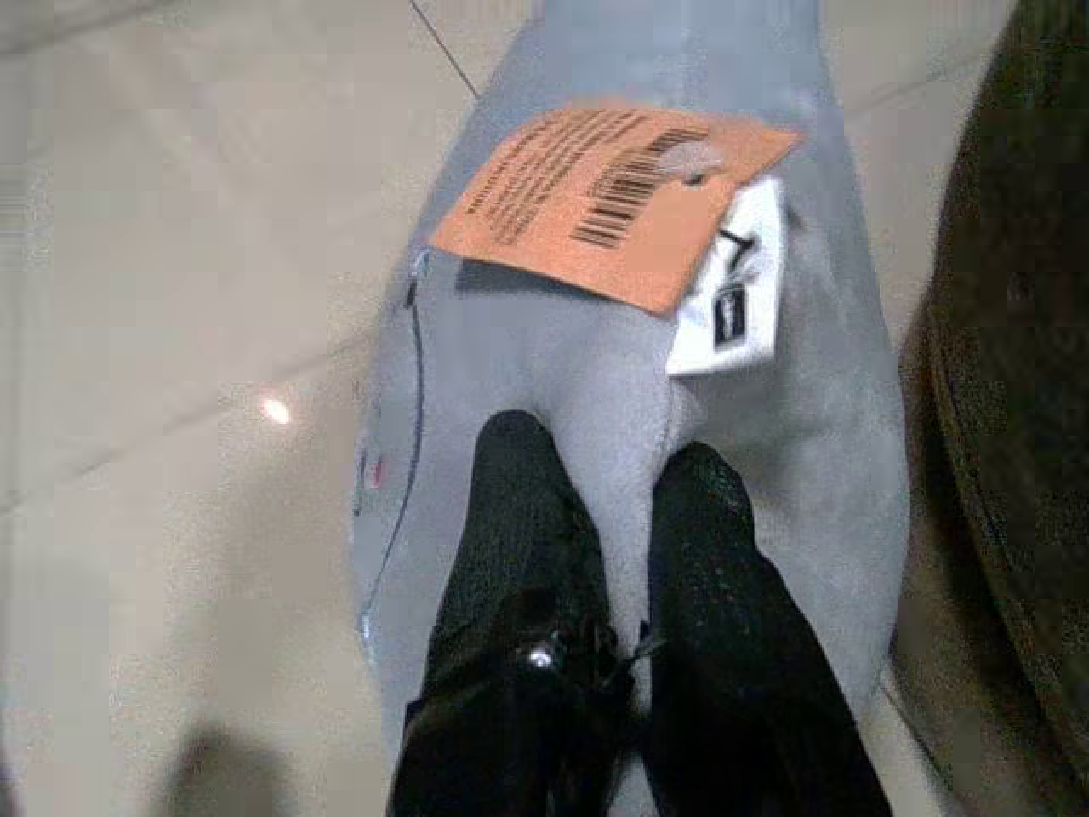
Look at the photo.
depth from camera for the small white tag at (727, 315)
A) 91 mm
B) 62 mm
A

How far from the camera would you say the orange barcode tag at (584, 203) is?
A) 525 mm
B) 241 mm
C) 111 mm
C

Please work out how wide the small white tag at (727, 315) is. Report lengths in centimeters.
1.1 cm.

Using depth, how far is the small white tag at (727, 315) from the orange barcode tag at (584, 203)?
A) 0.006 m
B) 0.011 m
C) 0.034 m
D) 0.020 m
C

